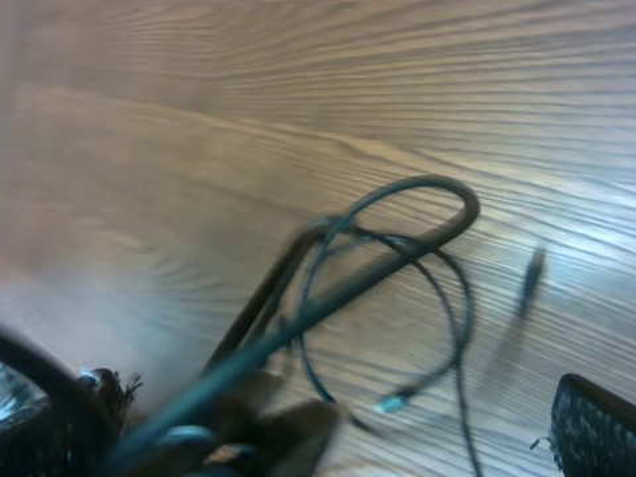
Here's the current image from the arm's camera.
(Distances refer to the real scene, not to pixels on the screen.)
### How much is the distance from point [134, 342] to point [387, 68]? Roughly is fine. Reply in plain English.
The distance of point [134, 342] from point [387, 68] is about 42 centimetres.

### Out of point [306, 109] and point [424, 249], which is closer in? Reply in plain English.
Looking at point [306, 109] and point [424, 249], what sits nearer the lens is point [424, 249].

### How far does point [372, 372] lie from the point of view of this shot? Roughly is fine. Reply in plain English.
The camera depth at point [372, 372] is 34 centimetres.

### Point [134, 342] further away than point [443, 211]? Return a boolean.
true

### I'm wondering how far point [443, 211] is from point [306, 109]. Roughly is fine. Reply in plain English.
Point [306, 109] and point [443, 211] are 17 centimetres apart.

